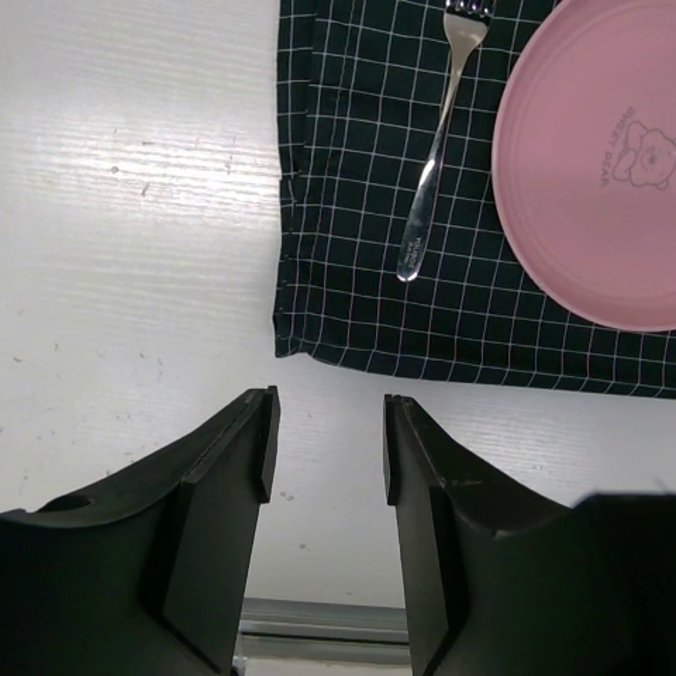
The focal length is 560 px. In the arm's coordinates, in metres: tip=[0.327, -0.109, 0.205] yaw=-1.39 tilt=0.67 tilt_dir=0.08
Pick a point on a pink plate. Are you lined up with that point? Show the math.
Pink plate: pixel (648, 134)
Where the gripper would land if lowered vertically: (317, 304)
Gap right in the image ≈ 0.191 m
Gap up in the image ≈ 0.098 m
Image right, in the arm's axes = (cos(yaw), sin(yaw)) = (cos(-1.39), sin(-1.39)) = (0.180, -0.984)
Image up, in the arm's axes = (-sin(yaw), cos(yaw)) = (0.984, 0.180)
Move = gap right * image right + gap up * image up = 0.191 * (0.180, -0.984) + 0.098 * (0.984, 0.180) = (0.131, -0.170) m
Target = tip + move = (0.327, -0.109) + (0.131, -0.170) = (0.458, -0.279) m
Length of the move = sqrt(0.131^2 + (-0.170)^2) = 0.215 m
Lined up (within 0.02 m)? 0.215 >= 0.02, so no
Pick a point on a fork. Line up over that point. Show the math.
Fork: pixel (469, 34)
Where the gripper would land if lowered vertically: (317, 304)
Gap right in the image ≈ 0.084 m
Gap up in the image ≈ 0.147 m
Image right, in the arm's axes = (cos(yaw), sin(yaw)) = (cos(-1.39), sin(-1.39)) = (0.180, -0.984)
Image up, in the arm's axes = (-sin(yaw), cos(yaw)) = (0.984, 0.180)
Move = gap right * image right + gap up * image up = 0.084 * (0.180, -0.984) + 0.147 * (0.984, 0.180) = (0.160, -0.056) m
Target = tip + move = (0.327, -0.109) + (0.160, -0.056) = (0.487, -0.165) m
Length of the move = sqrt(0.160^2 + (-0.056)^2) = 0.170 m
Lined up already (within 0.02 m)? 0.170 >= 0.02, so no
